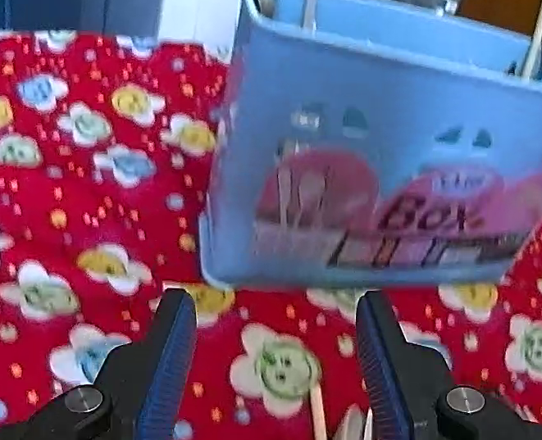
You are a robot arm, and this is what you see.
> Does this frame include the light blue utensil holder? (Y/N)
Y.
